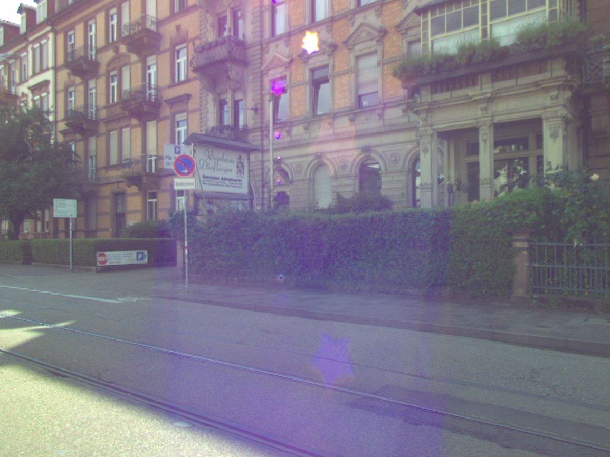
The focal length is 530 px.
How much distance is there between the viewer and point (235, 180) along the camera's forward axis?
60.9ft

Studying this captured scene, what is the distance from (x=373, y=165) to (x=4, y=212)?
19686mm

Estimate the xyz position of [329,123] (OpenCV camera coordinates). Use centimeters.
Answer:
(91, -397, 2056)

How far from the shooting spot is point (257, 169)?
22857 millimetres

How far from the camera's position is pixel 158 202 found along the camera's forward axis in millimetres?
27564

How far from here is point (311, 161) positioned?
2128 cm

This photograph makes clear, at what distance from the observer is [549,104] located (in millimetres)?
14038

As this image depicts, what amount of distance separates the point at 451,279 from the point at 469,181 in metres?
6.99

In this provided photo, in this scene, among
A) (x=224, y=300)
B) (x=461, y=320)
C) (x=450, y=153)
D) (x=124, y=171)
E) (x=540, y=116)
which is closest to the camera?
(x=461, y=320)

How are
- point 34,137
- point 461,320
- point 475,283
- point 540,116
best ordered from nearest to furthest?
1. point 461,320
2. point 475,283
3. point 540,116
4. point 34,137

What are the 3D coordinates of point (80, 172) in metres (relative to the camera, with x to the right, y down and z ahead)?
(-14.19, -3.44, 32.50)

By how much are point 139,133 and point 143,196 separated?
3.46 metres

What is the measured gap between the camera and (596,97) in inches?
567

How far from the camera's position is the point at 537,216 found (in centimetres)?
1024

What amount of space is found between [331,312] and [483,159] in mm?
9251

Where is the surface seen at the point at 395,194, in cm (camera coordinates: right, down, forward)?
(320, -120, 1895)

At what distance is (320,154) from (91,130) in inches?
675

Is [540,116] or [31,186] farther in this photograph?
[31,186]

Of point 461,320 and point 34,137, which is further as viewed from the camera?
point 34,137

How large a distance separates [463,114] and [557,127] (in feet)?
8.48

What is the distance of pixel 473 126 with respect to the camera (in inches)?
601

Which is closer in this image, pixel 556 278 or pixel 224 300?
pixel 556 278

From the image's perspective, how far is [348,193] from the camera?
20204mm
